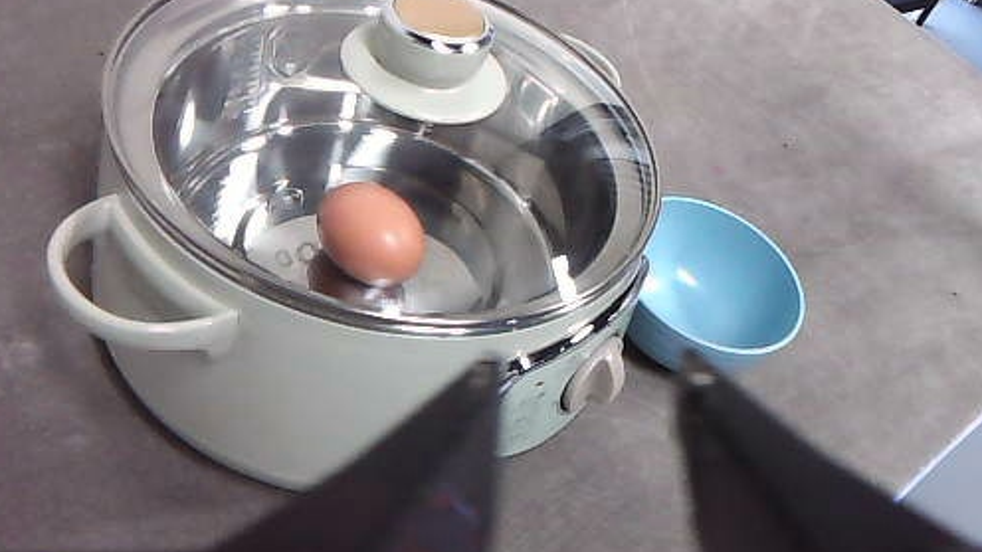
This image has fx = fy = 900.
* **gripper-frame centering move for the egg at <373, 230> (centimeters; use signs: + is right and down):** (-10.2, 9.0)
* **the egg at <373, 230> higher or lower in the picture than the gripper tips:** higher
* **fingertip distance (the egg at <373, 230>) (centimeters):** 30.7
